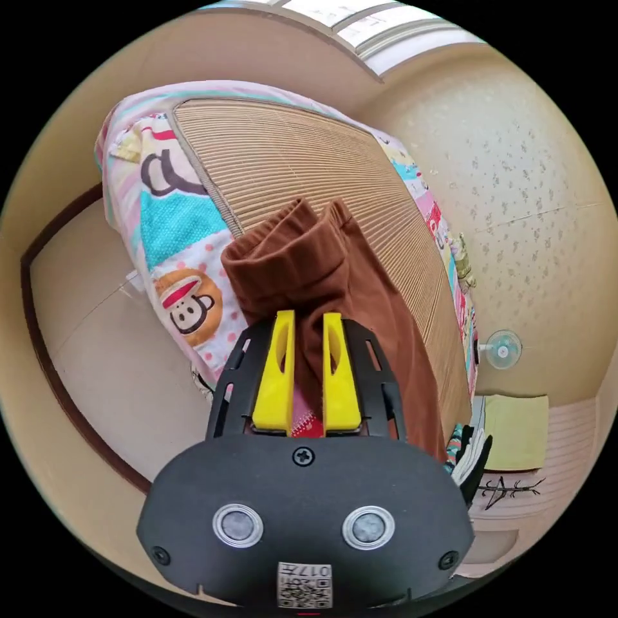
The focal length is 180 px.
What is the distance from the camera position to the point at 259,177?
20.2 cm

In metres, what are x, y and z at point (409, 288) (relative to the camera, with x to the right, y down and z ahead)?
(0.271, -0.076, 0.460)

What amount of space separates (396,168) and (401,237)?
22.86 inches

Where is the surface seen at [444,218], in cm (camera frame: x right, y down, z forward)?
(117.0, -85.3, 120.9)

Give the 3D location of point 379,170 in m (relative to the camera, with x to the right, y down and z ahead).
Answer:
(0.254, -0.541, 0.524)

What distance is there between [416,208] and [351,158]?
19.76 inches

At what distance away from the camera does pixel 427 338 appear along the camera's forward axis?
1.638 ft

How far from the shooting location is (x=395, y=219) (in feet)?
1.65

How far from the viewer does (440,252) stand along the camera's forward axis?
86.9 centimetres

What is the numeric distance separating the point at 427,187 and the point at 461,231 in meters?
0.49

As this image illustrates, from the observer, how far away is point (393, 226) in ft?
1.57

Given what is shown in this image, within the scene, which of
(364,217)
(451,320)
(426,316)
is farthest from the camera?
(451,320)

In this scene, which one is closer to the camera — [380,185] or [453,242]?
[380,185]

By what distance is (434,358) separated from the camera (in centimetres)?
53.8

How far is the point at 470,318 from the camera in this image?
1310 mm

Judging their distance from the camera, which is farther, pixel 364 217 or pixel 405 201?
pixel 405 201

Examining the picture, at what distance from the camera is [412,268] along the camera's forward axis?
50.4 centimetres

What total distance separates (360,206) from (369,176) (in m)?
0.21

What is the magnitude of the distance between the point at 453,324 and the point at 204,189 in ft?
3.70

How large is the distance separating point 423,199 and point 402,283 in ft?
3.15

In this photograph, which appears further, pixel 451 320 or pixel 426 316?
pixel 451 320

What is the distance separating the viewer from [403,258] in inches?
18.66

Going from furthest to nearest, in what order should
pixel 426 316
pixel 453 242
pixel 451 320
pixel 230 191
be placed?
pixel 453 242 → pixel 451 320 → pixel 426 316 → pixel 230 191
